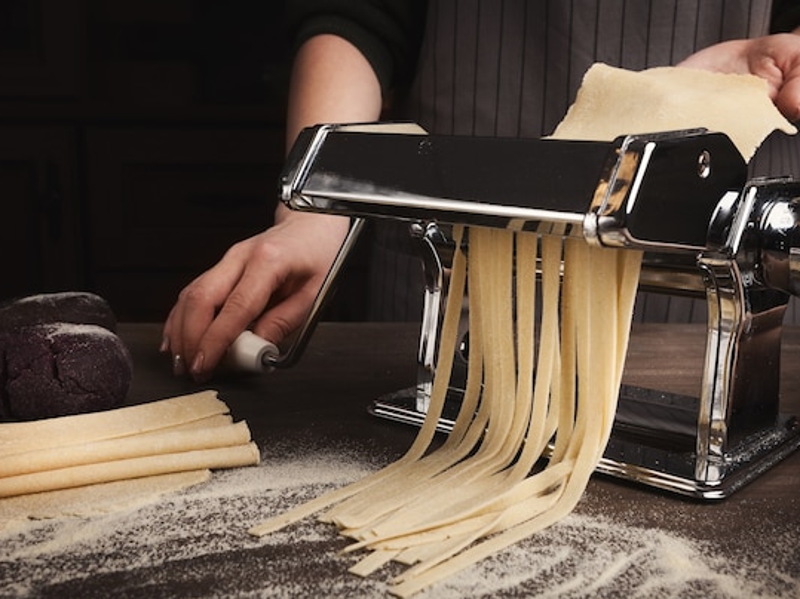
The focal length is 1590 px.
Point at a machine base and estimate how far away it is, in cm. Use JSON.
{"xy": [650, 439], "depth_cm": 75.3}
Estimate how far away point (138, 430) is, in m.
0.73
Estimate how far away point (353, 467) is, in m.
0.73
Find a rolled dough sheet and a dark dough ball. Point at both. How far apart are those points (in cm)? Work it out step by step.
Rolled dough sheet: pixel (673, 106), depth ≈ 68.9 cm
Dark dough ball: pixel (48, 371), depth ≈ 75.6 cm
Difference across the image ≈ 30.9 cm
Depth difference = 75.6 − 68.9 = 6.7 cm
Total distance = √(difference across the image² + depth difference²) = √(30.9² + 6.7²) = 31.6 cm
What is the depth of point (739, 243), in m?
0.68
